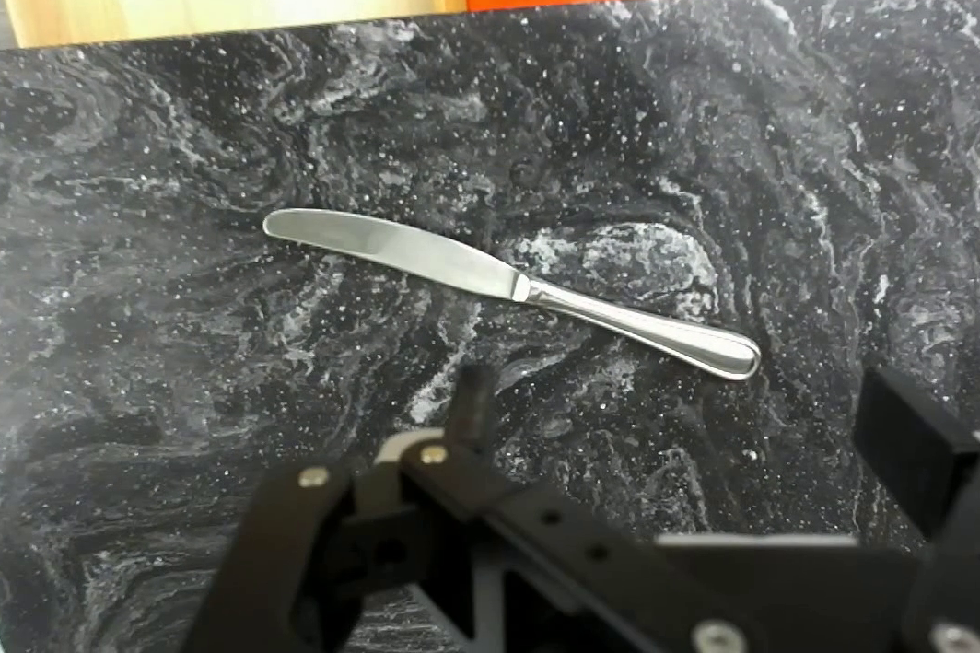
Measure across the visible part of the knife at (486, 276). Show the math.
True size ≈ 22.6 cm
Opposite edges: (275, 210), (759, 362)
Size in the image = √((759 - 275)² + (362 - 210)²) = 507 px
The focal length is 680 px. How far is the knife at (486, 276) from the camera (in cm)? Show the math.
Depth = focal length · true size / size in the image = 680 · 22.6 / 507 = 30.3 cm
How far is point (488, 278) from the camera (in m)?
0.30
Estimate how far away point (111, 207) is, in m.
0.30
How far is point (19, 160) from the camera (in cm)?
29.3
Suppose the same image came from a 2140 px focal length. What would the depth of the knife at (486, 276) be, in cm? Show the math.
Depth = focal length · true size / size in the image = 2140 · 22.6 / 507 = 95.4 cm
